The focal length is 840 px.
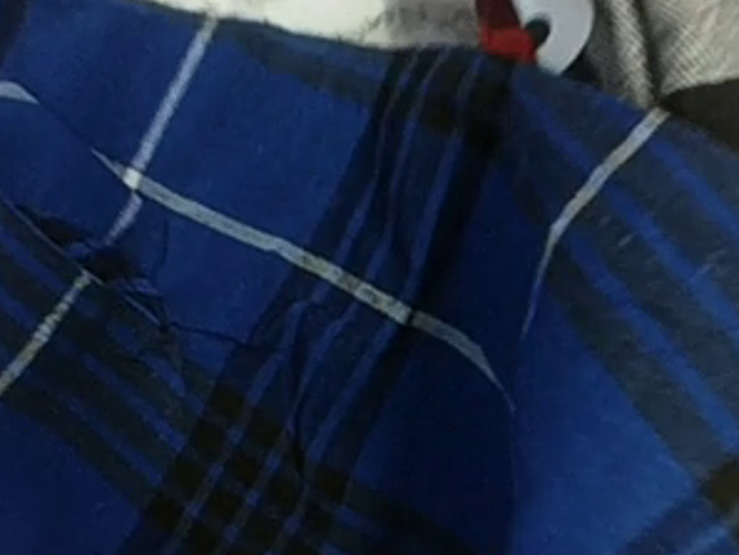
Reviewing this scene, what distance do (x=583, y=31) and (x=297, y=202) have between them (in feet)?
0.250

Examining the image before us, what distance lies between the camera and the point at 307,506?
6.91 inches

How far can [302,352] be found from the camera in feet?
0.594

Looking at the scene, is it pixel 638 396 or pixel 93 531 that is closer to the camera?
pixel 638 396

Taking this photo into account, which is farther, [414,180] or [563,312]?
[414,180]

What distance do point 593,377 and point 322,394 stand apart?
7.8cm

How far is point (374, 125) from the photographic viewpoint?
182mm

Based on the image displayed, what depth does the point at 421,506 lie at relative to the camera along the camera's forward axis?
0.172 metres

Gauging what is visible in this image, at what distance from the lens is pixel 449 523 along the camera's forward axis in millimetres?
169

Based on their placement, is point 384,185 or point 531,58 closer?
point 531,58

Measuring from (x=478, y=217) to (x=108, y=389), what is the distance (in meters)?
0.083

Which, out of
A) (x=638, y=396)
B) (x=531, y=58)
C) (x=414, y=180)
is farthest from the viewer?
(x=414, y=180)

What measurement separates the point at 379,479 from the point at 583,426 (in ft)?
0.234

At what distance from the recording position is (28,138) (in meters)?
0.169

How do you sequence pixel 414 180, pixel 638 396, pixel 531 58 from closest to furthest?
pixel 638 396
pixel 531 58
pixel 414 180

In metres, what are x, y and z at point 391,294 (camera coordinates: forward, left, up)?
(0.179, -0.005, -0.004)

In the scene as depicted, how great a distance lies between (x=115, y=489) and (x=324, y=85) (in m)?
0.099

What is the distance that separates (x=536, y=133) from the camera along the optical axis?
13.5cm

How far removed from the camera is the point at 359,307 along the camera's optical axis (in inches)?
7.12

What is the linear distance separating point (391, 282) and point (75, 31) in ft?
0.299

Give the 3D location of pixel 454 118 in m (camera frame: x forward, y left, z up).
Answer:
(0.160, -0.016, 0.031)

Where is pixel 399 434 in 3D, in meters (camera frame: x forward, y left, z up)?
(0.175, -0.006, -0.033)

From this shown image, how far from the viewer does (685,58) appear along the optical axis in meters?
0.116
